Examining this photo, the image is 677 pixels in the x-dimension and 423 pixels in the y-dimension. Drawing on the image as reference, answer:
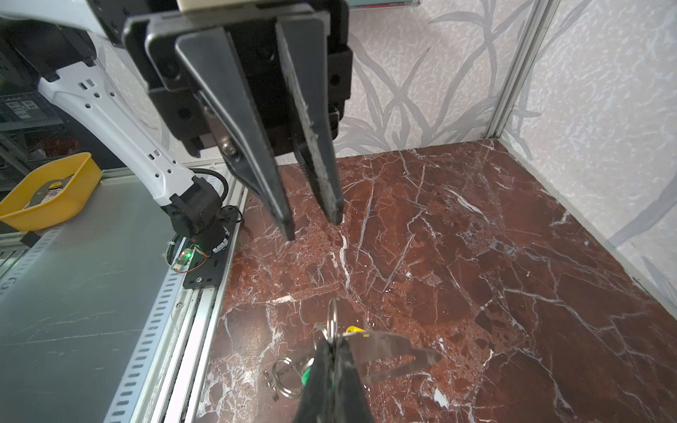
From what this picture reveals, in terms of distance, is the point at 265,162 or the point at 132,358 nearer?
the point at 265,162

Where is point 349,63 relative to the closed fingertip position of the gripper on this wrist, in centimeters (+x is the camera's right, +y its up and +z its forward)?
(1.2, 12.9, 3.9)

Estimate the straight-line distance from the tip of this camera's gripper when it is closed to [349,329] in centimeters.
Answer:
31.2

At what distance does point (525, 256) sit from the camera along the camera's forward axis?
43.9 centimetres

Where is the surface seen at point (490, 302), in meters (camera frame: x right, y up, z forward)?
(0.265, -0.137, 0.391)

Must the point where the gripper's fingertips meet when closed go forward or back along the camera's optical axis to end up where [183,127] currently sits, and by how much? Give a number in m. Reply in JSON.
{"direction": "forward", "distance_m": 0.029}

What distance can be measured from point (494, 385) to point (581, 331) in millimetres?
163

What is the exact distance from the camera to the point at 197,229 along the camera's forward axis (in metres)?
0.425

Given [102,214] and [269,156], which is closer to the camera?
[269,156]

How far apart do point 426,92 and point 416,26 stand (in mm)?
153

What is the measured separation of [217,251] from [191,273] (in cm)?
6.1

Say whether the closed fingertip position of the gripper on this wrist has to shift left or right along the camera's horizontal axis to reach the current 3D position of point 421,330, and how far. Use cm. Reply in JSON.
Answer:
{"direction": "right", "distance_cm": 14.5}

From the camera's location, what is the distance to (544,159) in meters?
0.581

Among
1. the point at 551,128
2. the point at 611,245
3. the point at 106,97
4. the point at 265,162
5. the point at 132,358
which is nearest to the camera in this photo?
the point at 265,162

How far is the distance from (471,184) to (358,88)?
0.368 metres

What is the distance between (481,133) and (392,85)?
13.19 inches

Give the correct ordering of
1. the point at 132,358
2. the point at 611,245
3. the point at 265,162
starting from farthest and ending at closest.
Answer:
1. the point at 611,245
2. the point at 132,358
3. the point at 265,162

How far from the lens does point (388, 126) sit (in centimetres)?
71.2

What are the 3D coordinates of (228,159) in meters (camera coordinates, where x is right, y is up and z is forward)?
(-0.052, 0.026, 0.123)

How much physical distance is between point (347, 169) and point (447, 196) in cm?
26.1

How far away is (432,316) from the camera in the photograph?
15.19 inches

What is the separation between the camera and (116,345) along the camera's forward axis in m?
0.402

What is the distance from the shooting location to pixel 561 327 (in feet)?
1.175

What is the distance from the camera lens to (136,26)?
9.5 centimetres

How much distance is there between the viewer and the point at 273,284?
451mm

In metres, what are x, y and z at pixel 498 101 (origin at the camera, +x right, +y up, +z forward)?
(0.478, 0.296, 0.672)

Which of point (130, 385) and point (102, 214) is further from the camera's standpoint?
point (102, 214)
